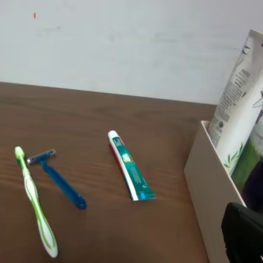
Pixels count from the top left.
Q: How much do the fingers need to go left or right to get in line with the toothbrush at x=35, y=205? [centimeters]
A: Left: 7.9 centimeters.
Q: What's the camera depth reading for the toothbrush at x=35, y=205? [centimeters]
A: About 28.7 centimeters.
